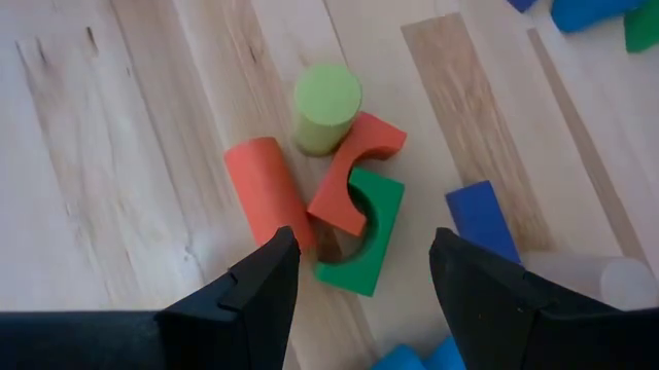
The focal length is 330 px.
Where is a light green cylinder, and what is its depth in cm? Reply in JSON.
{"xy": [327, 87], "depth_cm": 14.4}
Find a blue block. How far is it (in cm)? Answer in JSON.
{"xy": [479, 220], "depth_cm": 19.3}
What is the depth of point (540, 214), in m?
0.215
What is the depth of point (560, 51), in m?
0.235
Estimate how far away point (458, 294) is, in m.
0.086
